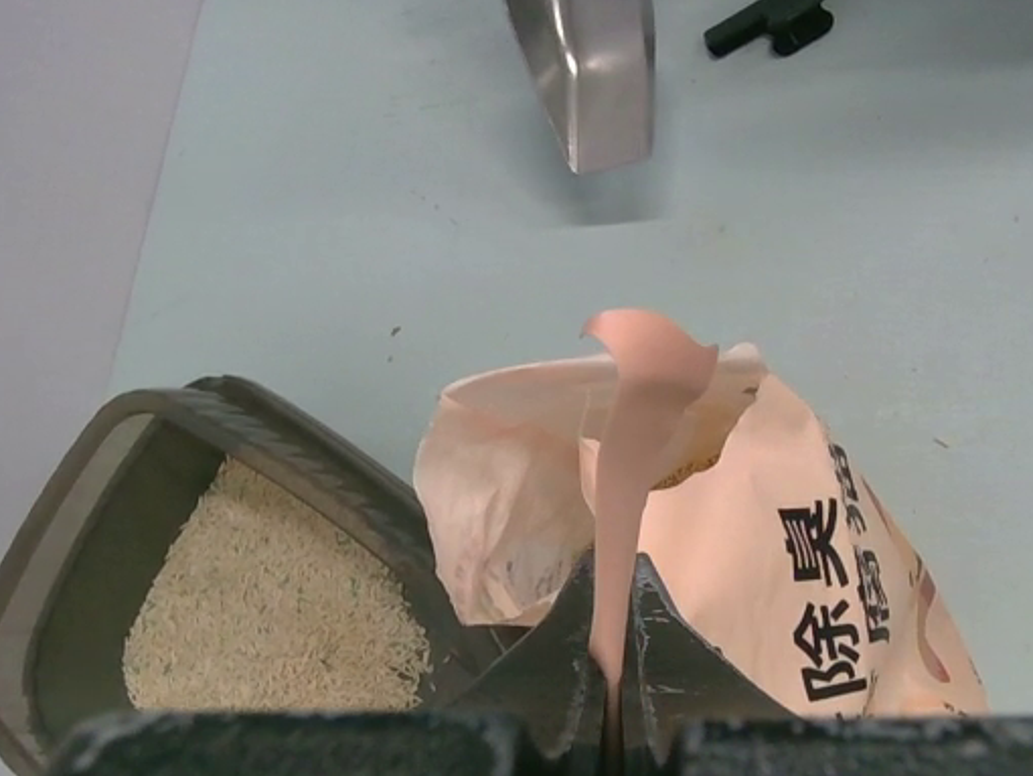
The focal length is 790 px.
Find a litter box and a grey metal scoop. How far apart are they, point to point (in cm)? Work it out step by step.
Litter box: pixel (86, 558), depth ≈ 49.7 cm
Grey metal scoop: pixel (582, 13), depth ≈ 42.2 cm
Gap in the image plane ≈ 44.0 cm
Depth gap = 49.7 - 42.2 = 7.5 cm
Straight-line distance = sqrt(gap in the image plane^2 + depth gap^2) = sqrt(44.0^2 + 7.5^2) = 44.6 cm
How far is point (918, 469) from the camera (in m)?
0.392
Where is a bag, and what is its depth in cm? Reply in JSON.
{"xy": [778, 558], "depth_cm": 19.4}
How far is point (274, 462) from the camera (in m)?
0.420
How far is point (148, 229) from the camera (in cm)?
64.2
